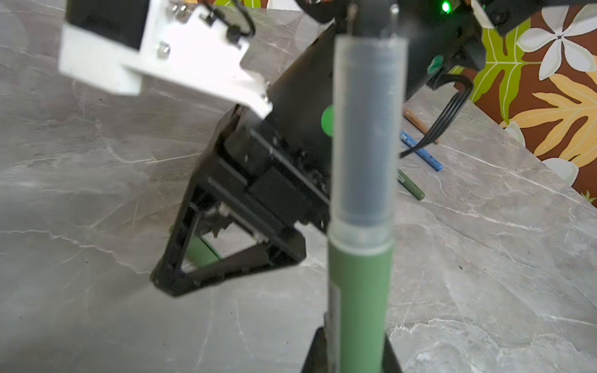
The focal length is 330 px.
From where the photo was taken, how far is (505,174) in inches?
19.58

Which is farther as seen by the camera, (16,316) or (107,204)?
(107,204)

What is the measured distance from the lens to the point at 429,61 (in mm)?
146

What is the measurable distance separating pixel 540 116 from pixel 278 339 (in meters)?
0.65

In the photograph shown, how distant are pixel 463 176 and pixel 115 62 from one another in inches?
17.56

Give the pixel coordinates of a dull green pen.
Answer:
[358,278]

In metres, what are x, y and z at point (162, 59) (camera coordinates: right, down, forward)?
(-0.060, -0.054, 0.156)

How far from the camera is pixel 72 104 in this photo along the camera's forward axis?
1.130 ft

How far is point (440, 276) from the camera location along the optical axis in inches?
12.98

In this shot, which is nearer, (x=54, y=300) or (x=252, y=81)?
(x=252, y=81)

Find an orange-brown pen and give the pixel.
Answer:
(415, 120)

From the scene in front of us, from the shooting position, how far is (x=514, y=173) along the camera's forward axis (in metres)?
0.51

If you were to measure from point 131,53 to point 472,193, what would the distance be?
1.419 feet

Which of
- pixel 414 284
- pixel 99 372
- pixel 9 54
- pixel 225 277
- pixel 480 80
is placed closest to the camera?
pixel 225 277

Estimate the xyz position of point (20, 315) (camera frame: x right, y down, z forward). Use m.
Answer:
(-0.163, 0.071, 0.230)

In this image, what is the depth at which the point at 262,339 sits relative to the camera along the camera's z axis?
9.94 inches

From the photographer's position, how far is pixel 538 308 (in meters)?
0.34

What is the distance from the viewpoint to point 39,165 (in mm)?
295

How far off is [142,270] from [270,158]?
17.2cm

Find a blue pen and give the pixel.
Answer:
[421, 152]
